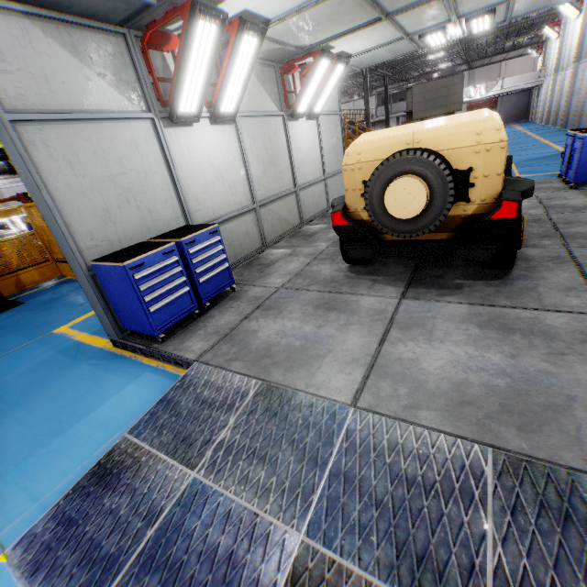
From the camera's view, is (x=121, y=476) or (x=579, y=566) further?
(x=121, y=476)

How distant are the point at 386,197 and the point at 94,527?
13.4 feet

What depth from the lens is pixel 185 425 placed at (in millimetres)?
2795

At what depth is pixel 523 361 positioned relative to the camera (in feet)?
8.71

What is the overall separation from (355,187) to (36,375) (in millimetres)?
5384

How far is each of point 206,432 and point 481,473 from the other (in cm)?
215

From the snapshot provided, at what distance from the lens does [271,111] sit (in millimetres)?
7180

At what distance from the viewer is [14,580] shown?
201 centimetres

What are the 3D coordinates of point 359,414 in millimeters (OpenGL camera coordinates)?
(555, -1021, -2484)

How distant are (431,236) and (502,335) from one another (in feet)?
5.32

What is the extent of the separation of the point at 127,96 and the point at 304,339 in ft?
14.3

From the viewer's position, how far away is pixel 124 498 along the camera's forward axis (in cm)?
232

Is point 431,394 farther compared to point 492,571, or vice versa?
point 431,394

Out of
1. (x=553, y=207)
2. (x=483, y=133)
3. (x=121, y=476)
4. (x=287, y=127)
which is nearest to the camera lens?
(x=121, y=476)

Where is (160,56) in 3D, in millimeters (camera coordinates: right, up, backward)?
(-2122, 3771, -4668)

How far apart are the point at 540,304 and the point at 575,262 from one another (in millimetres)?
1401

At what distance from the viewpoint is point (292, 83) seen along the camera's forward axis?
7.85 metres

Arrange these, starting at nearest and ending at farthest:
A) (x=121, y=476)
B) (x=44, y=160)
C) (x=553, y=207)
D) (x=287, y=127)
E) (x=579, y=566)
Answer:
(x=579, y=566) → (x=121, y=476) → (x=44, y=160) → (x=553, y=207) → (x=287, y=127)

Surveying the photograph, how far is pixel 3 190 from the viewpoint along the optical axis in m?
29.2

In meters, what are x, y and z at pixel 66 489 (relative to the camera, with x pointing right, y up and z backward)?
(-1.98, -1.71, -2.56)

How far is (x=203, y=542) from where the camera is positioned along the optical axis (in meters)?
1.95

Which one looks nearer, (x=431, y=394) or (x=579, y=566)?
(x=579, y=566)

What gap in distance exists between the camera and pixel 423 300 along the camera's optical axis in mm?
3881
